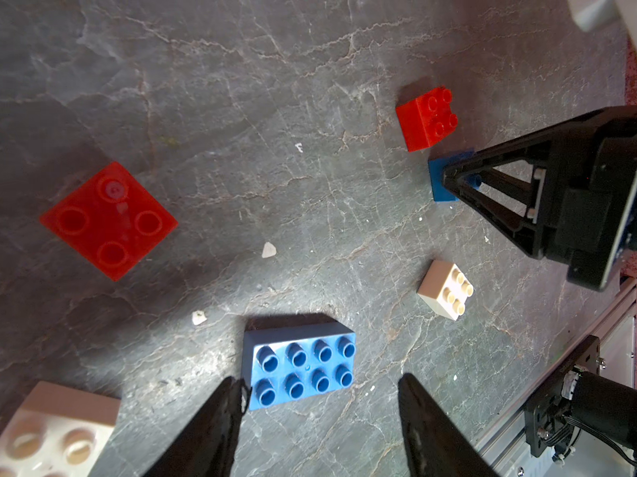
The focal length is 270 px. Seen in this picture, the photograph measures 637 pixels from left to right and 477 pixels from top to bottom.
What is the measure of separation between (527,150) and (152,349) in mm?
213

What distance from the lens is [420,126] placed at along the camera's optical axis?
0.185 metres

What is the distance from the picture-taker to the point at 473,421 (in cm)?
27.1

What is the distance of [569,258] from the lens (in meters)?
0.142

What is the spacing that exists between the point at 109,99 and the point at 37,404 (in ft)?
0.378

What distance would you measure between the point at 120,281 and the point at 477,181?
0.242 metres

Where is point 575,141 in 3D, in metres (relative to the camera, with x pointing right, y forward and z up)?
(0.118, 0.123, 0.042)

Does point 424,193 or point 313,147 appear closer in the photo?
point 313,147

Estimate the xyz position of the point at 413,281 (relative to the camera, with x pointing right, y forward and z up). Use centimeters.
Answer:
(7.5, 21.4, -3.2)

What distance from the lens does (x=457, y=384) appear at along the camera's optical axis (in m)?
0.253

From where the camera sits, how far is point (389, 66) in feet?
0.614

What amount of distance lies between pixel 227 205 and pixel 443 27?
0.700 ft

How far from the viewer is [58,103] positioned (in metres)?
0.107

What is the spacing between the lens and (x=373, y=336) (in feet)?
0.648

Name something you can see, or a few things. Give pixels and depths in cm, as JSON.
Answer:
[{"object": "white brick", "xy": [51, 429], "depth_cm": 9.8}, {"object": "long blue brick", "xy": [299, 367], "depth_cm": 14.2}, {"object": "red brick", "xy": [108, 220], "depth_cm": 10.2}]

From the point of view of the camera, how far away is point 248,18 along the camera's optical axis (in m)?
0.140

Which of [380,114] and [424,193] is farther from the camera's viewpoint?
[424,193]

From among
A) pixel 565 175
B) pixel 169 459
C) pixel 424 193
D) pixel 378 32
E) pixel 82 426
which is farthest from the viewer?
pixel 424 193
